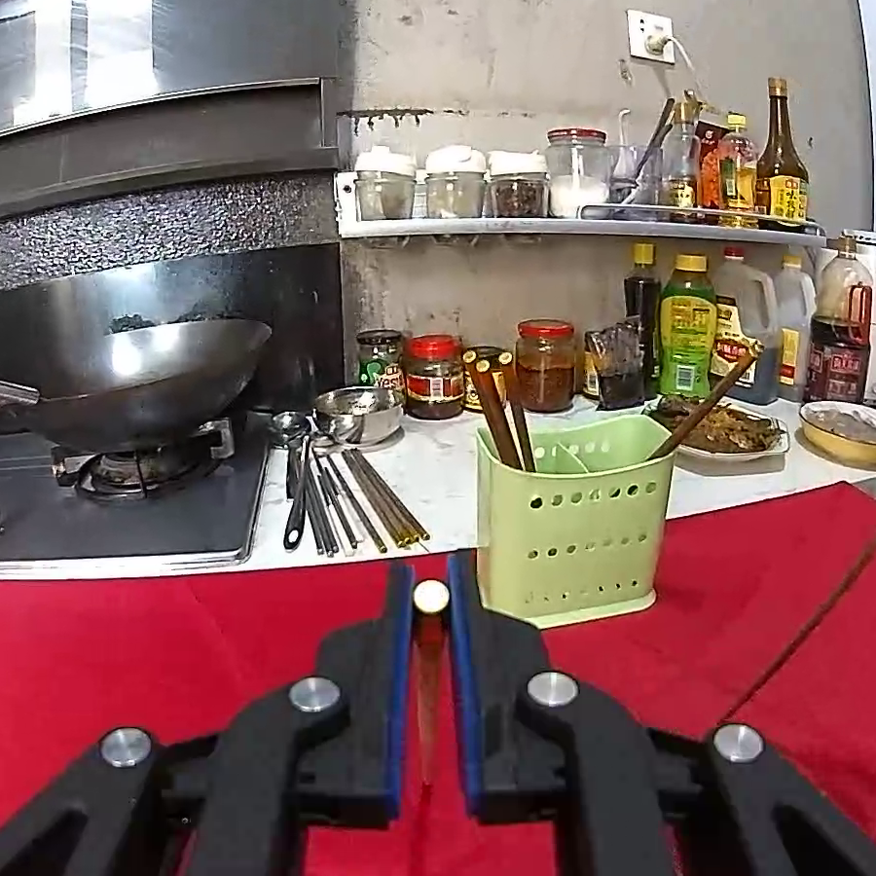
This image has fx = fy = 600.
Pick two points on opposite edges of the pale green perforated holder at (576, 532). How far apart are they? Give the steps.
Actual size ≈ 15.7 cm
Opposite edges: (575, 422), (577, 622)
Size in the image = √((577 − 575)² + (622 − 422)²) = 200 px
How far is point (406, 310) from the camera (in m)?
0.899
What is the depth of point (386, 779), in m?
0.067
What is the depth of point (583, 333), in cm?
95.1
